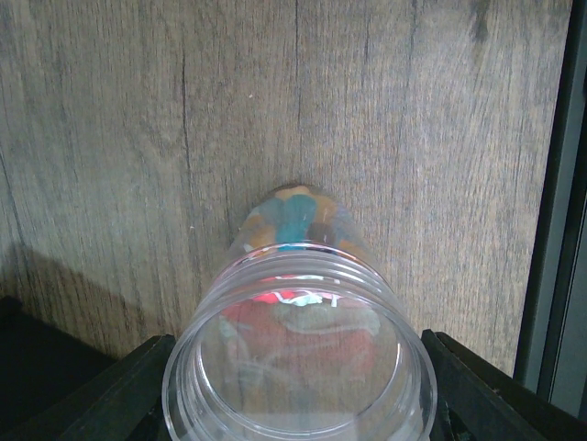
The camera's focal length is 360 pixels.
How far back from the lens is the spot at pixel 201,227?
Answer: 8.1 inches
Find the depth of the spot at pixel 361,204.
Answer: 8.0 inches
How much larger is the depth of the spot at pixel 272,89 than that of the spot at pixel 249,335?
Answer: 3.2 inches
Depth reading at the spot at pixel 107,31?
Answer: 7.1 inches
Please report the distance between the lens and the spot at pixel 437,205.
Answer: 7.9 inches
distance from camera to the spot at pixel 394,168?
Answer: 7.7 inches
